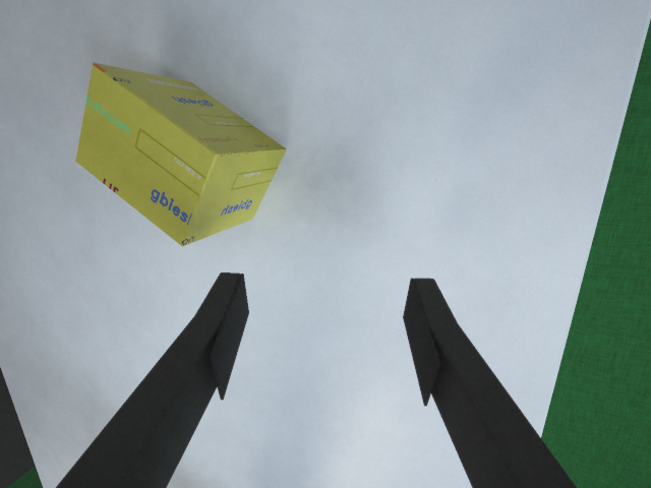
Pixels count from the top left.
The depth of the spot at x=552, y=333 is 17.5 centimeters.
Depth-wise, the spot at x=184, y=28 exceeds the box @ x=174, y=153 by 5.1 centimeters.
Relative to the camera, the spot at x=578, y=252 sits at a depth of 16.0 centimeters.
The distance from the camera to the spot at x=557, y=351 comes out to 17.7 centimeters.
From the viewpoint of this photo, the spot at x=476, y=49 is 15.2 centimeters away.
